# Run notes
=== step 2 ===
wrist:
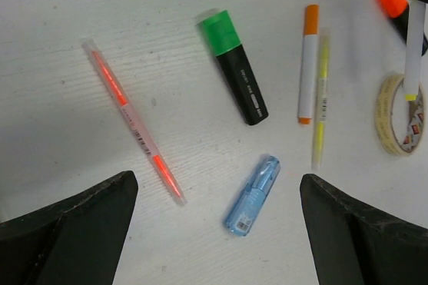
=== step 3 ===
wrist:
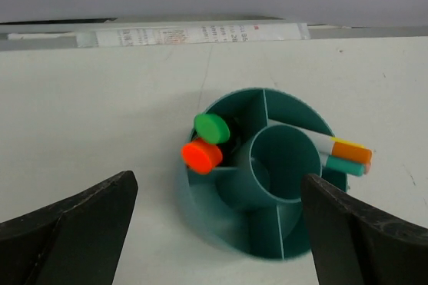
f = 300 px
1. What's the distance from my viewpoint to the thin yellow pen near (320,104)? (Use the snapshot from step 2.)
Seen from the camera, the thin yellow pen near (320,104) lies at a depth of 0.328 m.
